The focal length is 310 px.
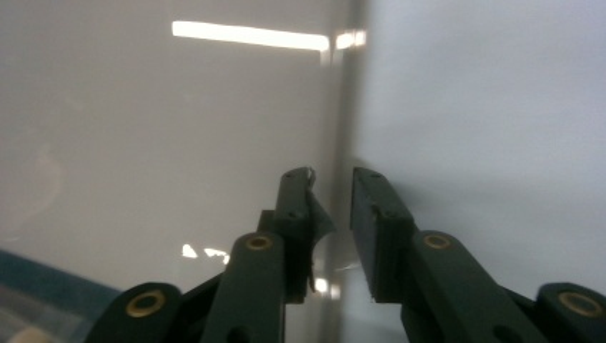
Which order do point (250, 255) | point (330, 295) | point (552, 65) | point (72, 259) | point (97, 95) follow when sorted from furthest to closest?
point (72, 259) → point (97, 95) → point (330, 295) → point (552, 65) → point (250, 255)

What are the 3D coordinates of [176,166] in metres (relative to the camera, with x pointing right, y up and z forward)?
(-0.067, 0.003, 0.165)

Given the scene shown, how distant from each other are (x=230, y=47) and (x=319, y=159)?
0.068m

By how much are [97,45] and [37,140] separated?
0.270ft

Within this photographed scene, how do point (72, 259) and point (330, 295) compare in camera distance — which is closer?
point (330, 295)

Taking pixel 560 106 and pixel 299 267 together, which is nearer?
pixel 299 267

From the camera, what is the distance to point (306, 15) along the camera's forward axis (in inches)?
5.09

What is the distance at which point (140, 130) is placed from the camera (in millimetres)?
169

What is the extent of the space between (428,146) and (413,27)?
45 millimetres

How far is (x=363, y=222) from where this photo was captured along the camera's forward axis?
86 millimetres

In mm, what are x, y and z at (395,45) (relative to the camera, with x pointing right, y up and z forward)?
(36, 49, 120)

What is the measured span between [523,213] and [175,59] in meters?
0.169

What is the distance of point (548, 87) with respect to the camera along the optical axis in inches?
4.30

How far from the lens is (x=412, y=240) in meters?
0.072

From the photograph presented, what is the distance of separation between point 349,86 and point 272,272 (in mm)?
91

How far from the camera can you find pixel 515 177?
0.118 meters

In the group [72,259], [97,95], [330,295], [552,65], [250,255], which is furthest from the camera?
[72,259]

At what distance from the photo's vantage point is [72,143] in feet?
0.619

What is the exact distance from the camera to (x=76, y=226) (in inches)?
7.88

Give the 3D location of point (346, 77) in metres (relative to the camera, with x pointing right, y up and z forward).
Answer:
(0.018, 0.039, 0.129)

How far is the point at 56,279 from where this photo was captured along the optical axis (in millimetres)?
216

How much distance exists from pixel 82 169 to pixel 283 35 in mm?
150

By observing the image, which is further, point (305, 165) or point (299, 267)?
point (305, 165)
